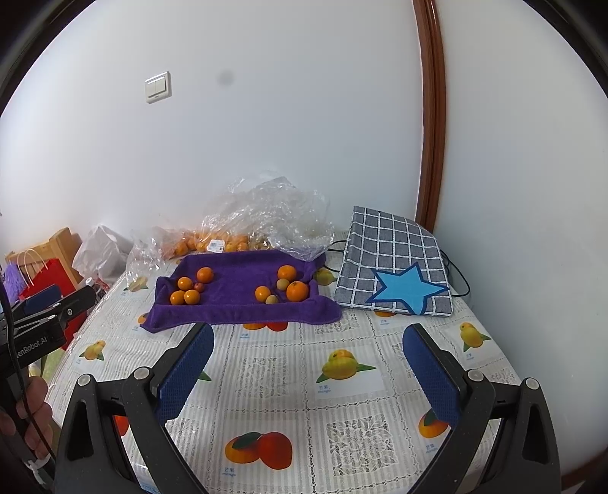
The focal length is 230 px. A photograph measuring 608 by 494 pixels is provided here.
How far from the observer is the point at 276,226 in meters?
0.606

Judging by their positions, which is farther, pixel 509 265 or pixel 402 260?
pixel 402 260

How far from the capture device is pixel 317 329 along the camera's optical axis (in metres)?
0.390

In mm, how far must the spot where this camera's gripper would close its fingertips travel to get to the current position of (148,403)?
96

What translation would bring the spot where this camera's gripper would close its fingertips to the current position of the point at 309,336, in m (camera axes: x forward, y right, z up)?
(0.250, 0.001, -0.094)

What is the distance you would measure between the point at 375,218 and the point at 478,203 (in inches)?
11.05

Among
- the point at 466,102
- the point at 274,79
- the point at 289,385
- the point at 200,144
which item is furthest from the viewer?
the point at 200,144

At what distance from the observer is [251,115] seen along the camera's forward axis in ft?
1.777

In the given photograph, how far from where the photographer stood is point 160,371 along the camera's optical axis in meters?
0.064

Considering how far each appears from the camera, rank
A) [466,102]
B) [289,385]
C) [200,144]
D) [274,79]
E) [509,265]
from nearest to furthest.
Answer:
[289,385], [509,265], [466,102], [274,79], [200,144]

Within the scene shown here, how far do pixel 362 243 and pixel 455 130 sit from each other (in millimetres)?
416

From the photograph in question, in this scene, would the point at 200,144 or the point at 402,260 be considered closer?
the point at 402,260

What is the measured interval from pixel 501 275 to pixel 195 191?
84.9 cm

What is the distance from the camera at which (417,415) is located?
23.1 cm

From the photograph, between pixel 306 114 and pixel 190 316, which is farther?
pixel 306 114

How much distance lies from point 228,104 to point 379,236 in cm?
54.3

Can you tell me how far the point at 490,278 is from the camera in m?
0.420

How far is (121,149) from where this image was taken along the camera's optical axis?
20.89 inches

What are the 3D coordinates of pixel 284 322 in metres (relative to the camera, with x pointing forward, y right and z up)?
(0.408, -0.043, -0.115)

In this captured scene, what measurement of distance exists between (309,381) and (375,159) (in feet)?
1.980

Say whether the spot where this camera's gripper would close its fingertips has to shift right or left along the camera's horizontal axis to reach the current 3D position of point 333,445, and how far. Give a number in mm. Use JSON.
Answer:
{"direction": "right", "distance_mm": 30}

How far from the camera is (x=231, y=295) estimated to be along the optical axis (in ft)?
1.530

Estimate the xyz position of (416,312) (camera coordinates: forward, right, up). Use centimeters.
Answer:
(38.7, 19.8, -9.9)

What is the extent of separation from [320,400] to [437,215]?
640mm

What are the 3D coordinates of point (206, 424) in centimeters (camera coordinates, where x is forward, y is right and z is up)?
(23.1, -13.5, -22.0)

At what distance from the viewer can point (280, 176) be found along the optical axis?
2.117 ft

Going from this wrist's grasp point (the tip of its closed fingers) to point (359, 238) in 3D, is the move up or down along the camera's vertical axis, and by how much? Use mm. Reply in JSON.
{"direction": "up", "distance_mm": 85}
